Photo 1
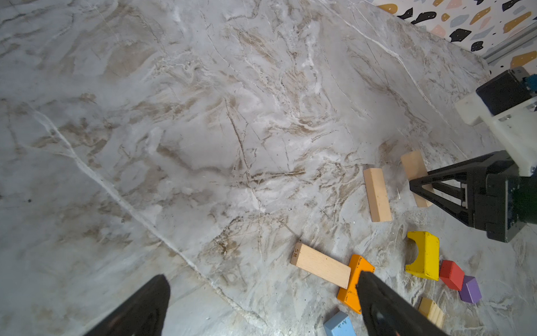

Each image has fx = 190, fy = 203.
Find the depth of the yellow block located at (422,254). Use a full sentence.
The camera sees the yellow block located at (422,254) at a depth of 27.7 cm.
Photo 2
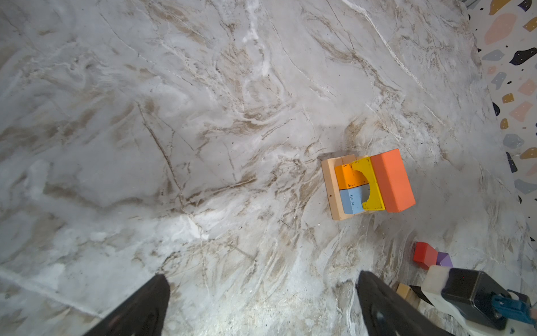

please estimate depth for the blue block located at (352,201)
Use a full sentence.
The image puts the blue block located at (352,201) at a depth of 23.5 cm.
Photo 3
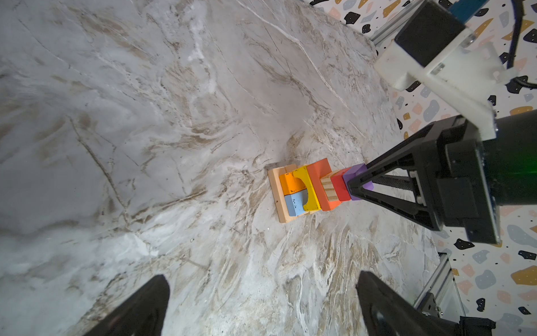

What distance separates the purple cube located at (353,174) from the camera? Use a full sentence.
The z-distance from the camera to the purple cube located at (353,174) is 20.9 cm.
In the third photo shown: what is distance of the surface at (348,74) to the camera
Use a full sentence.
The image puts the surface at (348,74) at a depth of 52.2 cm.
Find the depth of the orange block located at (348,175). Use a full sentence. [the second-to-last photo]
The camera sees the orange block located at (348,175) at a depth of 24.1 cm.
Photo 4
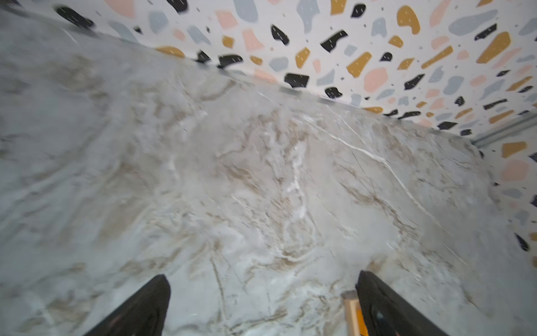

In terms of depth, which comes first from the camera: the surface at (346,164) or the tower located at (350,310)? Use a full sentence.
In the comparison between the surface at (346,164) and the tower located at (350,310), the closer to the camera is the tower located at (350,310).
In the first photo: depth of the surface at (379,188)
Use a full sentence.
The distance between the lens and the surface at (379,188) is 29.4 cm.
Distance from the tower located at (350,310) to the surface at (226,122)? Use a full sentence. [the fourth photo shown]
The actual distance between the surface at (226,122) and the tower located at (350,310) is close to 33.7 cm.
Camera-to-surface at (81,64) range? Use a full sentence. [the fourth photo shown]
Seen from the camera, the surface at (81,64) lies at a depth of 29.4 cm.
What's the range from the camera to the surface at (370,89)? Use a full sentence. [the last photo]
From where the picture was taken, the surface at (370,89) is about 47.0 cm away.
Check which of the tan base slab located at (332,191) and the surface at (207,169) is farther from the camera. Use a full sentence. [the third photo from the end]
Measured from the camera, the farther of the tan base slab located at (332,191) and the surface at (207,169) is the tan base slab located at (332,191).
